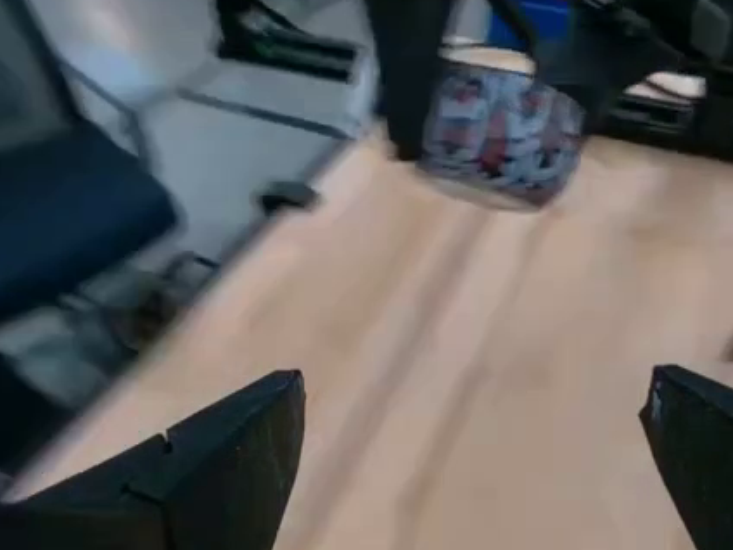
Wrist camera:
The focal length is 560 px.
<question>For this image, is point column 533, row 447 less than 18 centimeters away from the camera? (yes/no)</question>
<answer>no</answer>
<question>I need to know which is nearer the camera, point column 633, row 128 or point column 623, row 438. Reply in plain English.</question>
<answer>Point column 623, row 438 is closest.</answer>
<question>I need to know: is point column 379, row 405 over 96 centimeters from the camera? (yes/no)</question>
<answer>no</answer>
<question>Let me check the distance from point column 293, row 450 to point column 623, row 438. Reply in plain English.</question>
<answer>I get 32 centimeters.</answer>
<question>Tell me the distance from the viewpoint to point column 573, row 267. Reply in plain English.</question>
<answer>Roughly 47 centimeters from the viewpoint.</answer>
